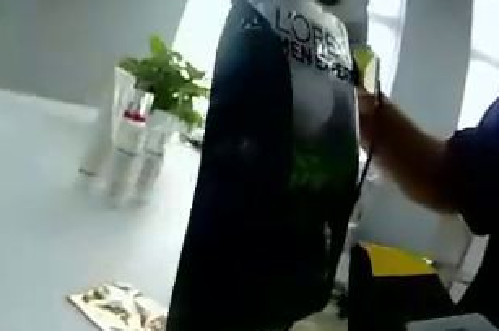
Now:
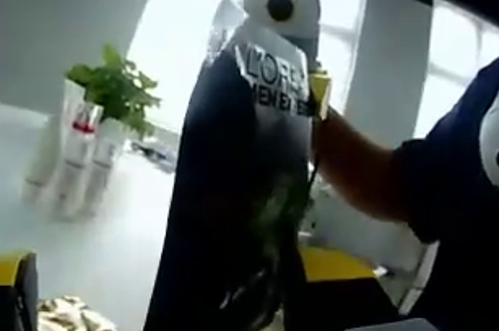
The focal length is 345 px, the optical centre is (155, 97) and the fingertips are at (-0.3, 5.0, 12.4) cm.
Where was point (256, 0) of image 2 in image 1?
out of view
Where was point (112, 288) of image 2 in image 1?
[165, 274]
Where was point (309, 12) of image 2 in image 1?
out of view
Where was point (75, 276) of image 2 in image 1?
[128, 263]
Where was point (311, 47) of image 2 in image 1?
[359, 32]
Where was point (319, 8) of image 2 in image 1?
out of view
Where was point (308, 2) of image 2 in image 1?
out of view
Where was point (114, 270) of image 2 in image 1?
[167, 256]
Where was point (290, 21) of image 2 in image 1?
[338, 6]
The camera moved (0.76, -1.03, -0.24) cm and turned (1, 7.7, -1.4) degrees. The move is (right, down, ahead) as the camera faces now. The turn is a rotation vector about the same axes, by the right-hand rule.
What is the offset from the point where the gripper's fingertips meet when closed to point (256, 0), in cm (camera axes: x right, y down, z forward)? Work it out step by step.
Match in image 1: out of view, so can't triangulate
Depth ≈ 26.7 cm
Right of the camera ≈ 8.2 cm
Down from the camera ≈ -8.0 cm
Offset = (right, down, depth) - fingertips = (8.2, -8.0, 26.7) - (-0.3, 5.0, 12.4) = (8.5, -13.0, 14.3) cm
Between the fingers? no
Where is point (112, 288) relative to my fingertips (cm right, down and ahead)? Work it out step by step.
Match in image 1: (165, 274)
Lens distortion: too large to triangulate
Depth ≈ 30.4 cm
Right of the camera ≈ -4.2 cm
Down from the camera ≈ 18.9 cm
Offset = (right, down, depth) - fingertips = (-4.2, 18.9, 30.4) - (-0.3, 5.0, 12.4) = (-3.9, 13.9, 18.0) cm
Between the fingers? no
